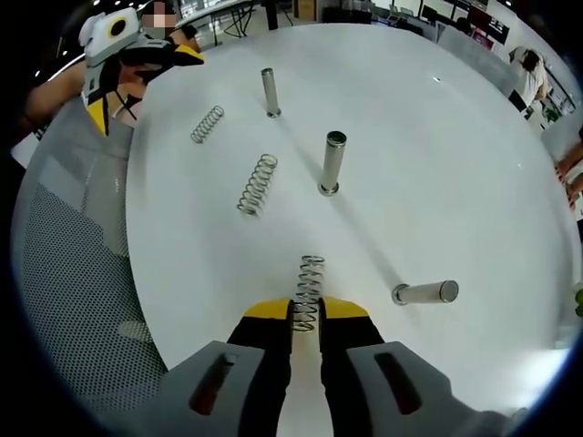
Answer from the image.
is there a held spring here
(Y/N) Y
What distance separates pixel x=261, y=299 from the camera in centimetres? about 11.9 centimeters
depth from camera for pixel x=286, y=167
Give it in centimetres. about 16.0 centimeters
